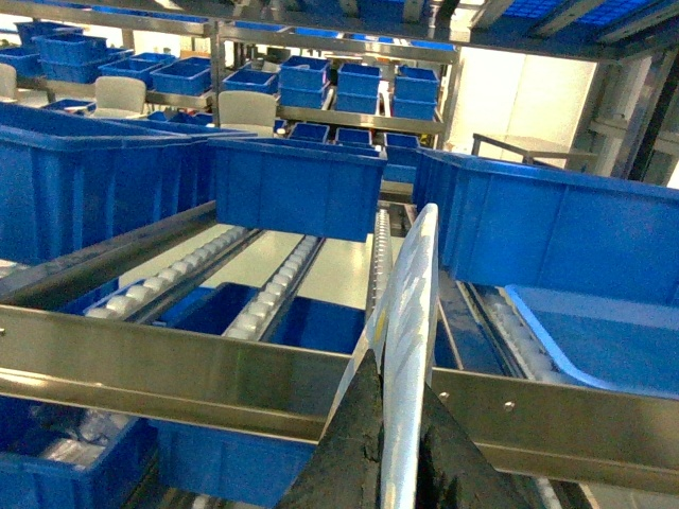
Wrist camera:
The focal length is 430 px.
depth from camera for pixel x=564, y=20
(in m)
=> approximately 0.896 meters
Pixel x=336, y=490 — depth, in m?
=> approximately 0.061 meters
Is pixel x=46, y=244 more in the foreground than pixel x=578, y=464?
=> no
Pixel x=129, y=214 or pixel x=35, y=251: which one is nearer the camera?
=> pixel x=35, y=251
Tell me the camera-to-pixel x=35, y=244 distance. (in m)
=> approximately 0.540 meters
